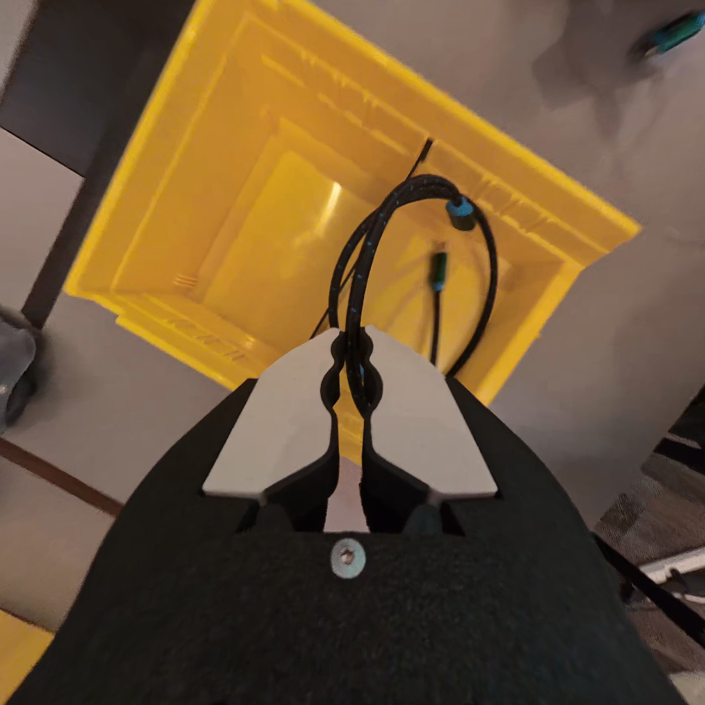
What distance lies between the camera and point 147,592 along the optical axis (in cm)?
4.5

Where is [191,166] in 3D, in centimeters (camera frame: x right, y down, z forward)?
(-11.3, -13.1, 20.8)

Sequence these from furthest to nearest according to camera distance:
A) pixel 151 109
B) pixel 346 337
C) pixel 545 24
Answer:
1. pixel 545 24
2. pixel 151 109
3. pixel 346 337

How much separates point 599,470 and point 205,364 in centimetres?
37.8

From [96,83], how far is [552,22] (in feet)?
1.308

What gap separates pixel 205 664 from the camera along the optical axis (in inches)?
1.52

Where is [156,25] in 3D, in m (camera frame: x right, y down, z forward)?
(-0.168, -0.281, 0.255)

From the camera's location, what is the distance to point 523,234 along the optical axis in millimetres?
225

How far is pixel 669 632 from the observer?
1.052 metres

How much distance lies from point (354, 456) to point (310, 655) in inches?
6.31

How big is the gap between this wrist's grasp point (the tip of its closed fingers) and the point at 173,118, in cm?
17.4

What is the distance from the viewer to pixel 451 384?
9.2 cm

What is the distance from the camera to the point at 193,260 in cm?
26.2

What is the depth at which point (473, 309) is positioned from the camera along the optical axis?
0.280 metres

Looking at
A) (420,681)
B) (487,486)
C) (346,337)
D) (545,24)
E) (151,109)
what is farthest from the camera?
(545,24)

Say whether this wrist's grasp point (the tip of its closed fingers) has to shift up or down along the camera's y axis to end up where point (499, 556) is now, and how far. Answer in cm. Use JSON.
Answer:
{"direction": "down", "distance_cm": 4.4}

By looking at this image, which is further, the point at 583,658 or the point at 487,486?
the point at 487,486

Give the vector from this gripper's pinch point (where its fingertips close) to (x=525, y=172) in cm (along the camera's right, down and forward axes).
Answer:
(10.6, -9.9, 3.6)

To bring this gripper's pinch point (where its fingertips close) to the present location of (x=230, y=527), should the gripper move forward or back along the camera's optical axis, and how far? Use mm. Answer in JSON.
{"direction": "back", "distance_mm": 86}

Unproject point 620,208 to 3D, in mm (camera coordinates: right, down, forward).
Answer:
(245, -131, 270)

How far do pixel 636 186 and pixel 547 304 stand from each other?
0.157m

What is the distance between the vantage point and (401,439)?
0.245 ft

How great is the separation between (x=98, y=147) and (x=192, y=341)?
0.222 meters

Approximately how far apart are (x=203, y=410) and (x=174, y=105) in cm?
24.2

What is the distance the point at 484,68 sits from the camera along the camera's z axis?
0.257 meters

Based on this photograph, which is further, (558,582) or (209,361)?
(209,361)

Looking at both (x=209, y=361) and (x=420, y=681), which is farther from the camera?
(x=209, y=361)
